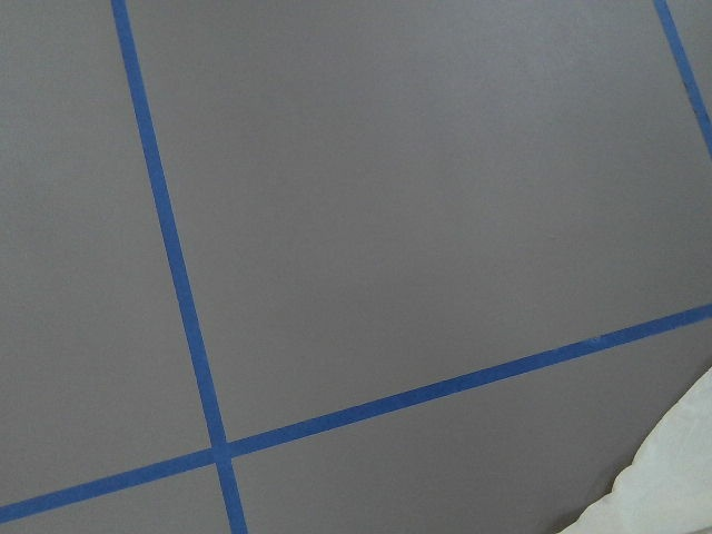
Relative to the camera, the point at (x=59, y=95) sits at a depth of 36.1 cm.
The estimated depth of the point at (x=35, y=329) from the camera is 33.9 cm.
Relative to the camera, the point at (x=207, y=39) sits at a depth of 37.3 cm.
As the crow flies, the point at (x=59, y=95) to the point at (x=3, y=359) is 18.4 cm.
The distance from the camera to the point at (x=455, y=29) is 38.6 cm.
The point at (x=429, y=428) lies at roughly 34.6 cm from the camera.
